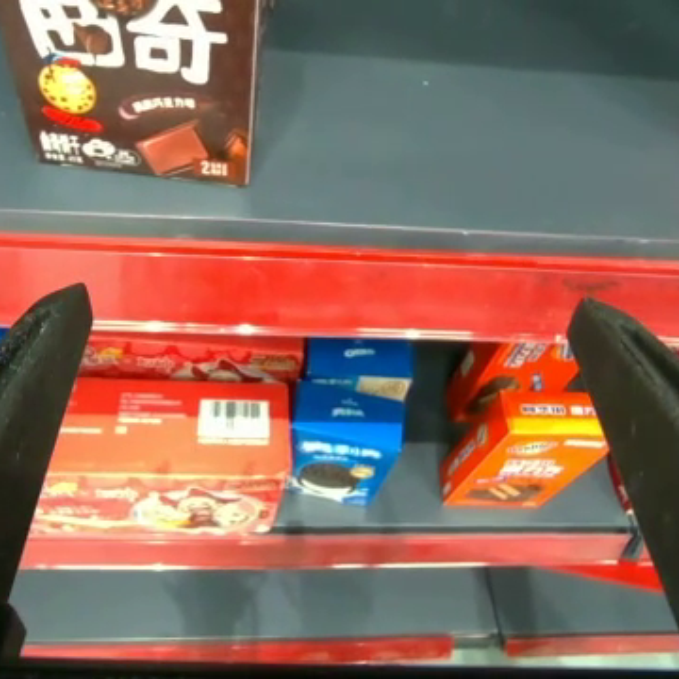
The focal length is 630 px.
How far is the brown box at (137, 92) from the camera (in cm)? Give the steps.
Physical size ≈ 8.8 cm
Edges: (17, 92), (255, 92)
Apparent size = 255 - 17 = 238 px
Depth = focal length * physical size / apparent size = 630 * 8.8 / 238 = 23.3 cm
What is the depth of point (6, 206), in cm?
24.6
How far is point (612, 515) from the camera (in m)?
0.649
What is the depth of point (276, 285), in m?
0.257
